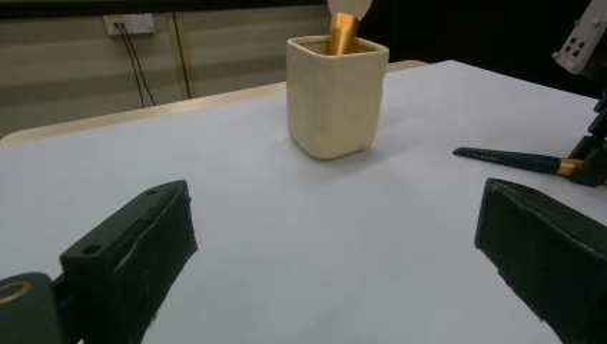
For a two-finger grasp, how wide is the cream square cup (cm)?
9.6 cm.
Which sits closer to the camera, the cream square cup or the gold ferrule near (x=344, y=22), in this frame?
The cream square cup.
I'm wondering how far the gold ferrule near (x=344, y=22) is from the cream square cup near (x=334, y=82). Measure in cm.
8.6 cm.
